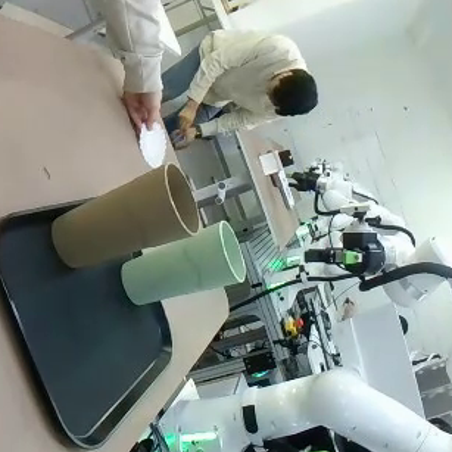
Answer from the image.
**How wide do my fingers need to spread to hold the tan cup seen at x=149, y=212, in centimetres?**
Something like 7.1cm.

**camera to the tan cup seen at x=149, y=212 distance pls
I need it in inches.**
It's 21.7in away.

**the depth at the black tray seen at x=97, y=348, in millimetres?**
I'd estimate 640mm.

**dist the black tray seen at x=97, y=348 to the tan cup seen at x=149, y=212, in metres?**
Looks like 0.188m.

